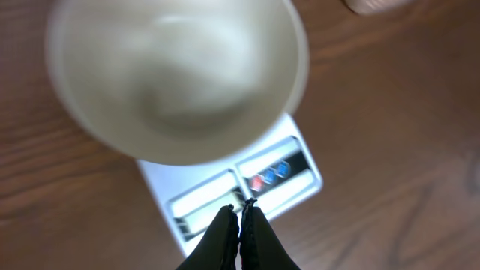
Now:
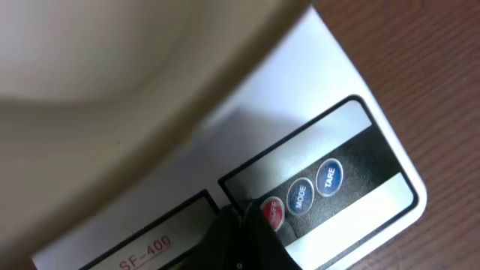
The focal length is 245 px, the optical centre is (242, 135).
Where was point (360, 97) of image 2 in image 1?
[295, 137]
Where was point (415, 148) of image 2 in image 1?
[319, 162]
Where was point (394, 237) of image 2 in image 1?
[308, 200]
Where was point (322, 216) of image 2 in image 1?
[277, 184]
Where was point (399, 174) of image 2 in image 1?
[309, 170]
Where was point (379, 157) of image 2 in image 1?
[301, 162]
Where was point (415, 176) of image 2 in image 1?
[315, 171]
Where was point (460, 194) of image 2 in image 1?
[336, 184]
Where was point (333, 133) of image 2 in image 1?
[284, 150]
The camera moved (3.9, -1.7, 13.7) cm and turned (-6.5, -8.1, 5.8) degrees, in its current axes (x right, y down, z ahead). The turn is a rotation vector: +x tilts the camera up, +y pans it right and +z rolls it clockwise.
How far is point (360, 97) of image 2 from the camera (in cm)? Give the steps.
Same point in image 1: (295, 137)
Lens distortion: small
With the camera's turn undone = (295, 137) rotated by (6.5, 8.1, -5.8) degrees = (332, 101)
Disparity in x = 332 - 360 = -28 px
Pixels from centre = 332 - 242 = 90 px
Depth = (focal length × move right - pixels from centre × move ahead) / disparity = (245 × 3.9 - 90 × 13.7) / (-28) = (955.5 - 1233) / (-28) = -277.5 / (-28) = 9.9 cm
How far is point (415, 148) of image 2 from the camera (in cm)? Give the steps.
Same point in image 1: (319, 162)
Lens distortion: small
With the camera's turn undone = (319, 162) rotated by (6.5, 8.1, -5.8) degrees = (360, 125)
Disparity in x = 360 - 415 = -55 px
Pixels from centre = 360 - 242 = 118 px
Depth = (focal length × move right - pixels from centre × move ahead) / disparity = (245 × 3.9 - 118 × 13.7) / (-55) = (955.5 - 1616.6) / (-55) = -661.1 / (-55) = 12.0 cm
